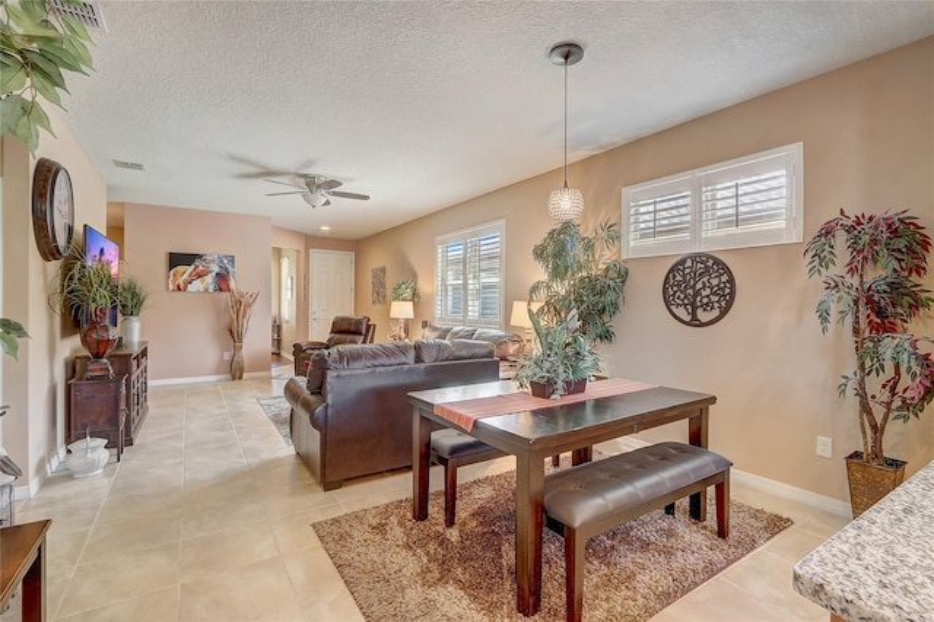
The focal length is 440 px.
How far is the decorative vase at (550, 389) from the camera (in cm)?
238.9
